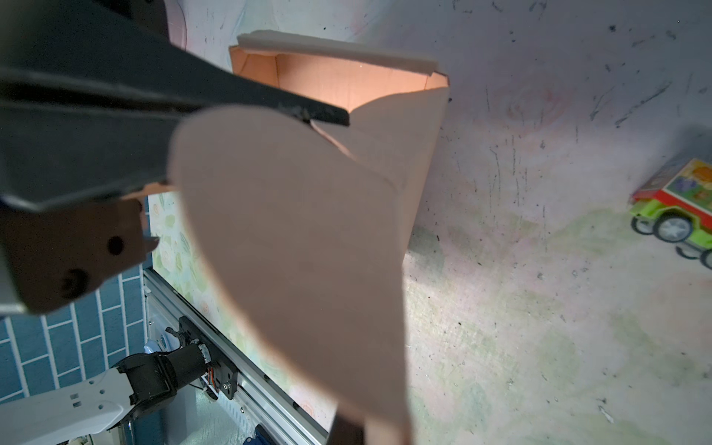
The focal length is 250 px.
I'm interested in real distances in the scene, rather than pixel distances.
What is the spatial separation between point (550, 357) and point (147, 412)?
0.546 metres

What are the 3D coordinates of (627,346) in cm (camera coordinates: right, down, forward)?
(17.7, 7.0, 16.7)

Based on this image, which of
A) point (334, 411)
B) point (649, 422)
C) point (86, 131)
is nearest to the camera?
point (86, 131)

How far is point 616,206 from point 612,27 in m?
0.100

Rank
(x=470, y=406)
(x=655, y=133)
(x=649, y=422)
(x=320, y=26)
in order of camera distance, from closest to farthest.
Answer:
(x=655, y=133) < (x=649, y=422) < (x=470, y=406) < (x=320, y=26)

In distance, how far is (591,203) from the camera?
0.545ft

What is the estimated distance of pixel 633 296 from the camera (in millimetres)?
162

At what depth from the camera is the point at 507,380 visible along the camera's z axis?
0.692ft

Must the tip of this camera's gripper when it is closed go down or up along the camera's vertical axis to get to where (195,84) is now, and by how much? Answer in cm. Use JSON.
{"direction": "up", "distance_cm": 8.3}

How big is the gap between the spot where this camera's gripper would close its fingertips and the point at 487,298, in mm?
156

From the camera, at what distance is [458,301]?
22.3 centimetres

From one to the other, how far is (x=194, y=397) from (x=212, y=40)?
69.5cm

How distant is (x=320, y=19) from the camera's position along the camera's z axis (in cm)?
25.5

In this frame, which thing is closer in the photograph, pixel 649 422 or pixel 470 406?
pixel 649 422

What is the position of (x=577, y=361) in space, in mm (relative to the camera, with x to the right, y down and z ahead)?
(157, 88, 183)

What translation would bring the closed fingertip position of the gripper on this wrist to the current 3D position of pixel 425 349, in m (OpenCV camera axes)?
(0.063, 0.057, 0.153)

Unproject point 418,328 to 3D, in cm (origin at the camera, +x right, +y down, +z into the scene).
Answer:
(5.5, 8.8, 24.8)

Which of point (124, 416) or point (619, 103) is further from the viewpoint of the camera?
point (124, 416)

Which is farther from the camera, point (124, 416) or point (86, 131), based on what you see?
point (124, 416)

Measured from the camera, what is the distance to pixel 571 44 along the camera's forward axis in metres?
0.160

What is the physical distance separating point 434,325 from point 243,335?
0.343 m

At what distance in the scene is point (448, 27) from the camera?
7.68 inches

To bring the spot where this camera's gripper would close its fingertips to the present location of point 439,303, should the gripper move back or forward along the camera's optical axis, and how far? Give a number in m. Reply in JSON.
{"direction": "forward", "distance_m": 0.139}

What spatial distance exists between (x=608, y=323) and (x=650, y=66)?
150 mm

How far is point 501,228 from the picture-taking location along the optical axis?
19.7 cm

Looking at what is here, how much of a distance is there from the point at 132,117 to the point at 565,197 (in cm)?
22.4

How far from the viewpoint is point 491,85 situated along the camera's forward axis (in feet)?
0.609
